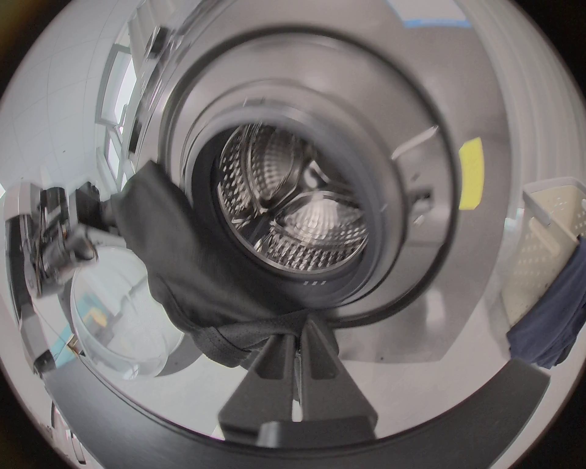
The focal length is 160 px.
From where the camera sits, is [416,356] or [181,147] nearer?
[181,147]

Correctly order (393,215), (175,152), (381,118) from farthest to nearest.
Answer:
(175,152) > (393,215) > (381,118)

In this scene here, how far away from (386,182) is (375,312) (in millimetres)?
198

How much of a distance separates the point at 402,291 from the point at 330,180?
332mm

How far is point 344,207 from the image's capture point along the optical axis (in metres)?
0.455

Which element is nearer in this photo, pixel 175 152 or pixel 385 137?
pixel 385 137

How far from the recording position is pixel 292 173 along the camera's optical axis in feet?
1.471

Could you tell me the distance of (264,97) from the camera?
0.116 m

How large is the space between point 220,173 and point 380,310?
1.187 feet

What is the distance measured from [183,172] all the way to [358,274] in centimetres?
29.3

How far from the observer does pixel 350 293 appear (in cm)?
21.1

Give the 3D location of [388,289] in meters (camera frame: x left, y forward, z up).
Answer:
(-0.126, 0.184, -0.074)

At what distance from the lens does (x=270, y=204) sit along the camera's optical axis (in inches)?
21.64

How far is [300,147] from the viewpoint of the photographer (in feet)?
1.302

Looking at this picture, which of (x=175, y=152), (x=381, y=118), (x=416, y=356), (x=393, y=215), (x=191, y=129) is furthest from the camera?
(x=416, y=356)

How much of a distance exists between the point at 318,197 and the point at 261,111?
361mm

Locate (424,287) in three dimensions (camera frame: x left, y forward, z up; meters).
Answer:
(-0.160, 0.153, -0.065)

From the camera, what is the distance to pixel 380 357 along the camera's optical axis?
0.991ft

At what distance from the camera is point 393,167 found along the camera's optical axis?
0.113 m

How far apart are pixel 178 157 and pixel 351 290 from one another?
1.092ft

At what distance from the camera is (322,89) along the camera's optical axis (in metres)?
0.100

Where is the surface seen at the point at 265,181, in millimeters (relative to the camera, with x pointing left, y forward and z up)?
(93, 509, 176)

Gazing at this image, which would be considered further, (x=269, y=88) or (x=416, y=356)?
(x=416, y=356)
